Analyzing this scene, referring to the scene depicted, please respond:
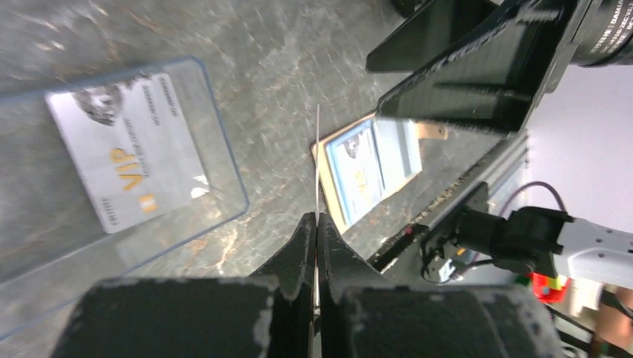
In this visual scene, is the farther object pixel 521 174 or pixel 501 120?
pixel 521 174

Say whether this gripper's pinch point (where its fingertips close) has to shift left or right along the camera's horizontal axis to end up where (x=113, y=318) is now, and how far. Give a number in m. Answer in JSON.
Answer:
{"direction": "left", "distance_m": 0.018}

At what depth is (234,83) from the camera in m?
0.246

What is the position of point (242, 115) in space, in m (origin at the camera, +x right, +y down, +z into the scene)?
(-0.063, -0.051, 0.255)

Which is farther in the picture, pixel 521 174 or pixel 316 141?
pixel 521 174

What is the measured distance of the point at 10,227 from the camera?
0.580ft

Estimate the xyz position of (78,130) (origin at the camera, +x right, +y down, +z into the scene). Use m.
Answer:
(-0.143, -0.029, 0.189)

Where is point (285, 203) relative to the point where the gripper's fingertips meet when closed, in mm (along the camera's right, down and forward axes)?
(-31, 2, 148)

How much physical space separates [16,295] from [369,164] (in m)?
0.297

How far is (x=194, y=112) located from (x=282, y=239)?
0.137 m

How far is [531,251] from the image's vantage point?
408mm

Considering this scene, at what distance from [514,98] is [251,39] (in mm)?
187

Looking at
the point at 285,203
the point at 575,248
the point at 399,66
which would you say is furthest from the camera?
the point at 575,248

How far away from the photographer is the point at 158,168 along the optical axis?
221mm

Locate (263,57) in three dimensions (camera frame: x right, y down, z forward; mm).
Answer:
(-47, -99, 258)

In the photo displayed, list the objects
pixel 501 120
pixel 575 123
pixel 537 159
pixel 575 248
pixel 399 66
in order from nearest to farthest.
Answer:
1. pixel 501 120
2. pixel 399 66
3. pixel 575 248
4. pixel 575 123
5. pixel 537 159

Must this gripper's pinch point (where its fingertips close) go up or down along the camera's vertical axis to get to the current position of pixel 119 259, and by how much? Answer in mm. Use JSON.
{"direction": "down", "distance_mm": 34}

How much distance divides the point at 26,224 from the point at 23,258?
20 mm

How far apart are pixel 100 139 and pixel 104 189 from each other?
3.1 cm

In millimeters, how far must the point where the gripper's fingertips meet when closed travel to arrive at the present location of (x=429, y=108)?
95

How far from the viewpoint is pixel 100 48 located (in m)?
0.189

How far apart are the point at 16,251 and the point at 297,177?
0.643ft

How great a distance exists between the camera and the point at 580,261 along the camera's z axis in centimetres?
37.2

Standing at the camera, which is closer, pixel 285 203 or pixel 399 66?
pixel 399 66

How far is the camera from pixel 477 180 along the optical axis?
1.818ft

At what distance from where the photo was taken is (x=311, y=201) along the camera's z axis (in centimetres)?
31.8

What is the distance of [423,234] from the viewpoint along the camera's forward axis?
1.531 feet
